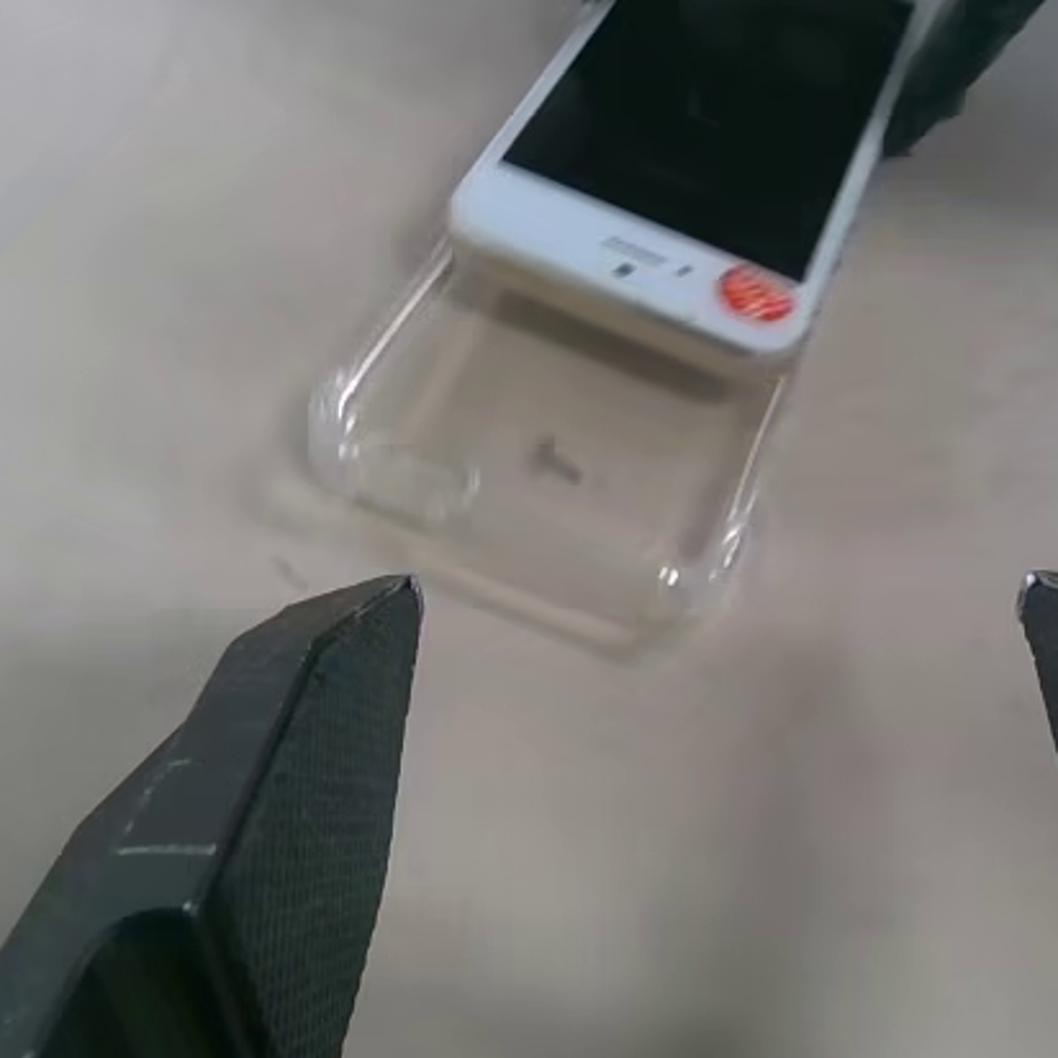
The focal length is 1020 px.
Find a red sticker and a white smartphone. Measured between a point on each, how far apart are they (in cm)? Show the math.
Red sticker: at (753, 296), depth ~ 14.2 cm
White smartphone: at (668, 193), depth ~ 15.0 cm
Offset across the image ~ 2.1 cm
Depth offset = 15.0 - 14.2 = 0.8 cm
Straight-line distance = sqrt(offset across the image**2 + depth offset**2) = sqrt(2.1**2 + 0.8**2) = 2.2 cm
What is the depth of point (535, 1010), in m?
0.100
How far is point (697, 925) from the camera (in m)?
0.110
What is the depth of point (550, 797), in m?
0.115
